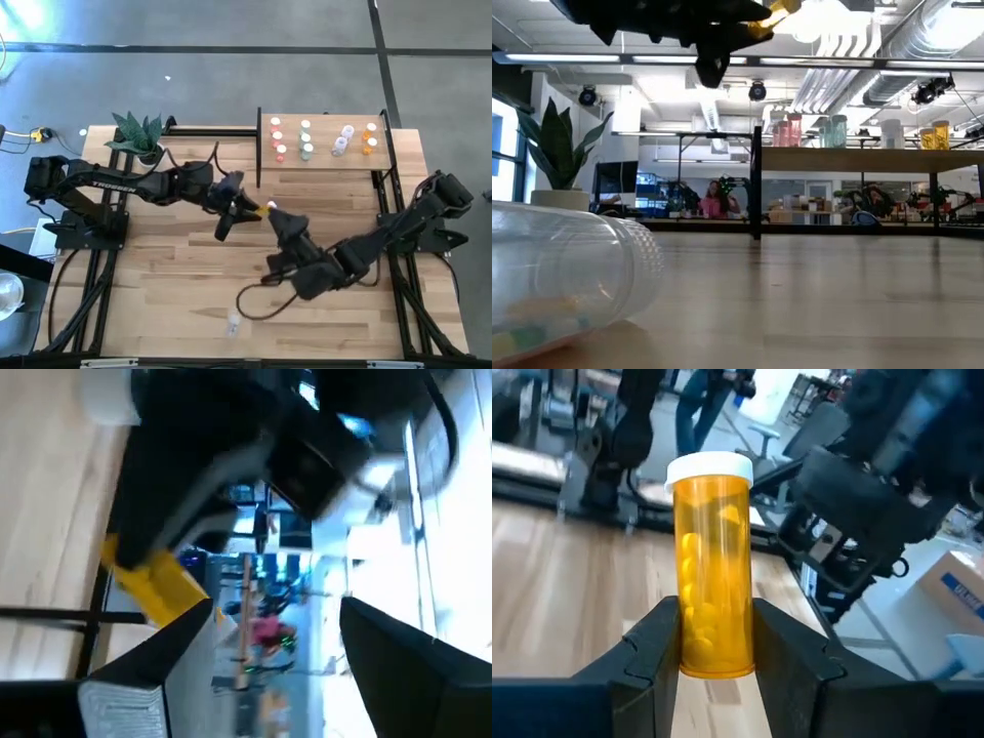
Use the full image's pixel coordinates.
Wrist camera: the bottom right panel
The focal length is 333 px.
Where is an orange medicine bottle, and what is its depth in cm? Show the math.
Pixel: (714, 575)
Endpoints: (709, 452), (710, 677)
Span in the image = sqrt((710 - 709)^2 + (677 - 452)^2) = 225 px
True span: about 6.4 cm
Depth = focal length * true span / span in the image = 333 * 6.4 / 225 = 9.5 cm
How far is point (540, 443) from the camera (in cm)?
216.0
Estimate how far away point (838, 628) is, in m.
1.974
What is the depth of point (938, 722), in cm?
3.7
